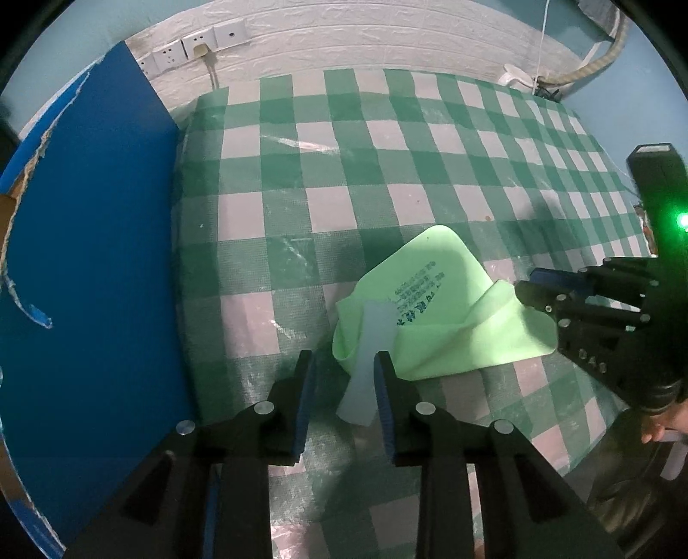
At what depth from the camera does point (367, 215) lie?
16.9 centimetres

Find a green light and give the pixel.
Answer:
[682, 222]

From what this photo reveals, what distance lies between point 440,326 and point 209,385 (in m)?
0.131

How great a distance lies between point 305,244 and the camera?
157 mm

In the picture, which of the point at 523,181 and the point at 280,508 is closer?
the point at 280,508

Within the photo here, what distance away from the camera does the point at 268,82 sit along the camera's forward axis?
7.01 inches

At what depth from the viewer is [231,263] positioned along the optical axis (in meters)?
0.142

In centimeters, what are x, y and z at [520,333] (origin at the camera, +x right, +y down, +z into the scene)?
(12.0, 3.0, 14.7)

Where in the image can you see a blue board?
(95, 215)

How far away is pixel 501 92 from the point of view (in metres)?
0.210

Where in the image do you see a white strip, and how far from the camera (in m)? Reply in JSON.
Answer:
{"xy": [370, 344], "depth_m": 0.131}

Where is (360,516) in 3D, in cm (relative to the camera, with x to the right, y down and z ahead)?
(1.1, 13.2, 11.1)

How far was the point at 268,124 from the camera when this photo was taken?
0.174 meters

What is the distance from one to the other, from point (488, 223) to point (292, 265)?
153mm

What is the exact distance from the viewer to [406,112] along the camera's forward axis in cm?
19.4

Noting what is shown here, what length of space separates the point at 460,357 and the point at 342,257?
9.3 centimetres

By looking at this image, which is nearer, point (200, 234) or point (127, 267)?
point (127, 267)

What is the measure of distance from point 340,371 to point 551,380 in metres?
0.161

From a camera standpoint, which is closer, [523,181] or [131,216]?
[131,216]

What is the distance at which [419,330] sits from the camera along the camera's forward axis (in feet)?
0.453
